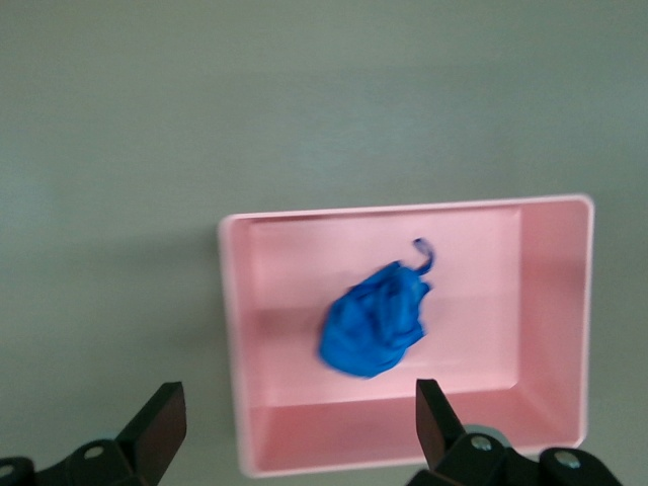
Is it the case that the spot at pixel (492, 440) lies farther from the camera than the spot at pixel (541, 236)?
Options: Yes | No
No
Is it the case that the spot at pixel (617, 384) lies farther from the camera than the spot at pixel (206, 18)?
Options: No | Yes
Yes
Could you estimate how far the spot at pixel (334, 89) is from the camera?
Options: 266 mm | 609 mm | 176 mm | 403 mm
403 mm
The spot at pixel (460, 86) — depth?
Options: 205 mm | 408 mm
408 mm
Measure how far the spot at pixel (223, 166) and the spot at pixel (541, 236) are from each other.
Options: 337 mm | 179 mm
337 mm
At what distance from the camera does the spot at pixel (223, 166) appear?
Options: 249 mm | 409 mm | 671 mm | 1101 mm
409 mm
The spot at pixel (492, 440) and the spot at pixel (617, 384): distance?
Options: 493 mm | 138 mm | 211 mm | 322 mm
493 mm
